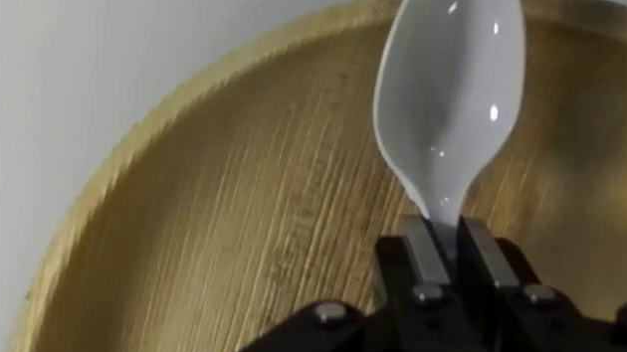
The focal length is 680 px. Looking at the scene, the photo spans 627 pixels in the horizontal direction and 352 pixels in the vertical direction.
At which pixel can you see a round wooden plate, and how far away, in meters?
[201,271], 0.209 meters

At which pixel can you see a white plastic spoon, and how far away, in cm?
[455,72], 17.0 cm

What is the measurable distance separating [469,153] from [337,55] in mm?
53

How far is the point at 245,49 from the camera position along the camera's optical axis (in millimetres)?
192

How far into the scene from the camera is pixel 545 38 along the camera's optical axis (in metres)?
0.19

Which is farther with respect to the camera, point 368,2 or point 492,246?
point 368,2

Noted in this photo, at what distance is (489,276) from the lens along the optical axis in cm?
13.5

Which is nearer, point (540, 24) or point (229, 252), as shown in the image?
point (540, 24)

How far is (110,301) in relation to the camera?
0.20 metres

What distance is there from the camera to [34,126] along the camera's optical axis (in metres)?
0.22

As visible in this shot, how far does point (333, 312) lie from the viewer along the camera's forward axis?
12.0 centimetres

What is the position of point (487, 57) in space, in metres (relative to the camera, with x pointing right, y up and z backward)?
(0.043, 0.029, -0.168)

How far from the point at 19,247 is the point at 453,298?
0.490 ft

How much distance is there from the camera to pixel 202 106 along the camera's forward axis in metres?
0.20

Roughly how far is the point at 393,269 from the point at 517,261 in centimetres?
2.9

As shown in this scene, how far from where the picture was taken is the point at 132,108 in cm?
21.8

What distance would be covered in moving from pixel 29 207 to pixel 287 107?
0.09m

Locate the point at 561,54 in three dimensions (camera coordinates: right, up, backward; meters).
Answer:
(0.071, 0.035, -0.195)

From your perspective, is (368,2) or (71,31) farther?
(71,31)
